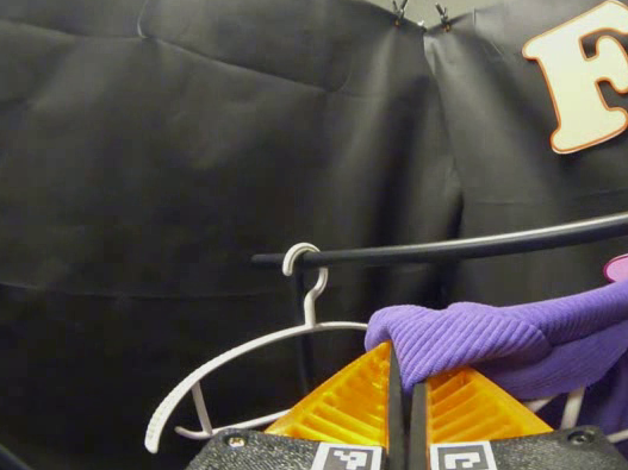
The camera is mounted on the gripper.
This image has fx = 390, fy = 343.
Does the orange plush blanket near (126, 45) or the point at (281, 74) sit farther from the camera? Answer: Orange plush blanket not visible.
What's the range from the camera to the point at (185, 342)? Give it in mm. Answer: 430
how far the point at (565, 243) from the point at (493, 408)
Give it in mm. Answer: 170
